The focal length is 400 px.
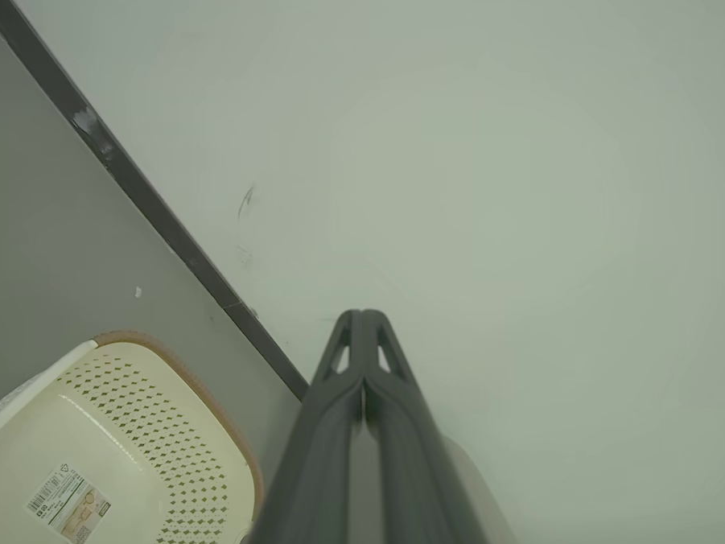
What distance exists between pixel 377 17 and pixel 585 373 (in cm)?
64.4

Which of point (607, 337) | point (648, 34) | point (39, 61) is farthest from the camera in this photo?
point (607, 337)

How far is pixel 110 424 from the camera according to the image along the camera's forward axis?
0.467 m

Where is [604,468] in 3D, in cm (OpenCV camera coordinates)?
(51.8, 42.1, 83.0)

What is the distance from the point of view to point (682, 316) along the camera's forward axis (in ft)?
1.927

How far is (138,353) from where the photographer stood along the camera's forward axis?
415 mm

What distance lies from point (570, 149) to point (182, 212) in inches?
22.24

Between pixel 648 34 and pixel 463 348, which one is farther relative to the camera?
pixel 463 348

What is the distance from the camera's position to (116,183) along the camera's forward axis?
1.985 feet

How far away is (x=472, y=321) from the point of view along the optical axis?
65.8 centimetres

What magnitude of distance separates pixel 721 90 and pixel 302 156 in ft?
1.647

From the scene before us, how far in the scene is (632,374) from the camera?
26.28 inches

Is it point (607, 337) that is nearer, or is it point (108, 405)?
point (108, 405)

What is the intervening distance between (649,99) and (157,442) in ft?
2.301

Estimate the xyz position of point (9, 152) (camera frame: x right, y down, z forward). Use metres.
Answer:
(-0.435, -0.147, 0.475)

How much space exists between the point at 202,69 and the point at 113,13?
0.124 metres

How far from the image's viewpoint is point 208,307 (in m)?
0.700

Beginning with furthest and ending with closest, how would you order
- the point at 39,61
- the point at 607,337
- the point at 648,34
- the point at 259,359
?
the point at 259,359 → the point at 607,337 → the point at 39,61 → the point at 648,34

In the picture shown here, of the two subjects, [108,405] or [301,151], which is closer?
[108,405]

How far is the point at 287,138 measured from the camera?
1.744 ft

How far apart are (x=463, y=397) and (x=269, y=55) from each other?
0.664 m

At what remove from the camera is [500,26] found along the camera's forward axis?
1.379 feet

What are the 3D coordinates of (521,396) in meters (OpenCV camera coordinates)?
(0.299, 0.233, 0.741)
